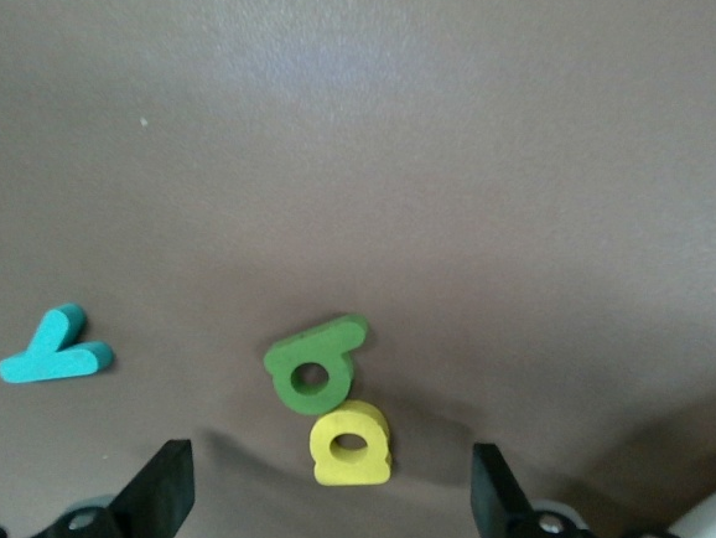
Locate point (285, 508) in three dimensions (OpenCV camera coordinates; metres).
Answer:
(-0.025, 0.081, 0.161)

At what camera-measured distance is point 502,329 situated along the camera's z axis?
14.3 centimetres

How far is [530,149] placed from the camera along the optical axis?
0.442ft

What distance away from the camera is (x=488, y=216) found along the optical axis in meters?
0.139

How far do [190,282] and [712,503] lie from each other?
16.0 centimetres

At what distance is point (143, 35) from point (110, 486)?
0.149m

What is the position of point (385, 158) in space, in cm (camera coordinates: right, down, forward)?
(0.8, -3.2, 14.0)

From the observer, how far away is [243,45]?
0.140 m

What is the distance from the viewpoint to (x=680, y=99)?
0.128 meters

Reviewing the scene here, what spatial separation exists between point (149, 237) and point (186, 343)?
0.118 ft

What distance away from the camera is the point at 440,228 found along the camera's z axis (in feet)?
0.462

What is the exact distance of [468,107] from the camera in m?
0.135

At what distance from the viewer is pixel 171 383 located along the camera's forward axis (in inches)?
6.24

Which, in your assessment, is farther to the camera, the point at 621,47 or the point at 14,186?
the point at 14,186

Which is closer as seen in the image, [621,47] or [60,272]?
[621,47]

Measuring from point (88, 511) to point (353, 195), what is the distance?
0.337 feet

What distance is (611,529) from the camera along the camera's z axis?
0.480 feet

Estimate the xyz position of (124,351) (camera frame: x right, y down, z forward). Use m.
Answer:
(-0.077, 0.027, 0.159)

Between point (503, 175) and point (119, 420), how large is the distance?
0.487 ft
